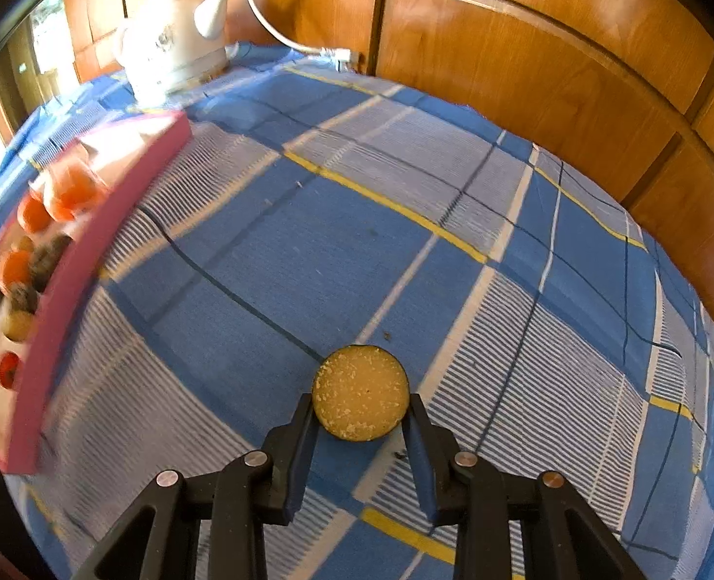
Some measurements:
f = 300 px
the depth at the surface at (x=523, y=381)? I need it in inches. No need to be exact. The camera is 5 in from the surface at (x=523, y=381).
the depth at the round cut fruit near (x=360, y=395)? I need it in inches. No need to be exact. The camera is 4 in from the round cut fruit near (x=360, y=395).
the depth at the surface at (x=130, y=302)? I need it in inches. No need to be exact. The camera is 5 in from the surface at (x=130, y=302).
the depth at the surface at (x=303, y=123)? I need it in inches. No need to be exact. The camera is 9 in from the surface at (x=303, y=123).
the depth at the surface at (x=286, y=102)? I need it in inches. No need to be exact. The camera is 10 in from the surface at (x=286, y=102).
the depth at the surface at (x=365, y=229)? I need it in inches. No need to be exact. The camera is 7 in from the surface at (x=365, y=229).
